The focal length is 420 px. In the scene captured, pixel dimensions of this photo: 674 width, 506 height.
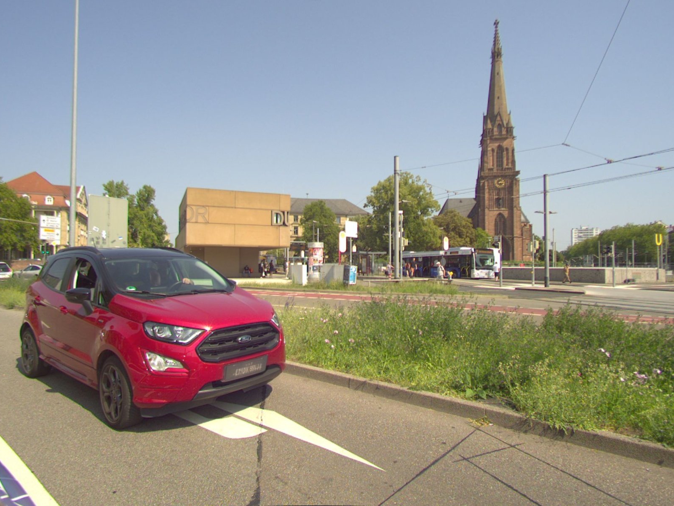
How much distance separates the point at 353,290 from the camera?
2016 cm

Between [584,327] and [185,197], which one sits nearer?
[584,327]

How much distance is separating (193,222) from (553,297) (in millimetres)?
26903

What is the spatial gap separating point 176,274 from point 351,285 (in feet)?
49.7

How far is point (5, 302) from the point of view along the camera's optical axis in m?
12.6

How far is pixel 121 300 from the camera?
3738 millimetres

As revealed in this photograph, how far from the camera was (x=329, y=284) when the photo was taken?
2205 centimetres

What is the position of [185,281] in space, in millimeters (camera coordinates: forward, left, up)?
(5325, 1952, -356)

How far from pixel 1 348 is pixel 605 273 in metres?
42.0

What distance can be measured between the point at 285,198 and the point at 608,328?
34109 mm

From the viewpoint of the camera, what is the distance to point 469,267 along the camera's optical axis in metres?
38.6

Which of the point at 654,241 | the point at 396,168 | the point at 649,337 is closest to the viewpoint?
the point at 649,337

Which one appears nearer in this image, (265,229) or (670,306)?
(670,306)

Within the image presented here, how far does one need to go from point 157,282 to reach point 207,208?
31.5 meters

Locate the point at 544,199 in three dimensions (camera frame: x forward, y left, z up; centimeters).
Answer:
(2790, -1342, 339)

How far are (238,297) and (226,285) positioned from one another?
0.69m

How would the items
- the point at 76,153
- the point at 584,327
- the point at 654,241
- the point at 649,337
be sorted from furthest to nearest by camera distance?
1. the point at 654,241
2. the point at 76,153
3. the point at 584,327
4. the point at 649,337

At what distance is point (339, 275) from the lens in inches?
876

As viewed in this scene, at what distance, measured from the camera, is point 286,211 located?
125 feet

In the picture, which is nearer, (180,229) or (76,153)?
(76,153)

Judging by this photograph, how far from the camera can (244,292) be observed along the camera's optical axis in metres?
4.63

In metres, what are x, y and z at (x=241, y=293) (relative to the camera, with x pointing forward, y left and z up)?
(4.60, 1.06, -0.43)

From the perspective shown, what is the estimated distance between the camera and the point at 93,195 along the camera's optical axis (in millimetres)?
11842
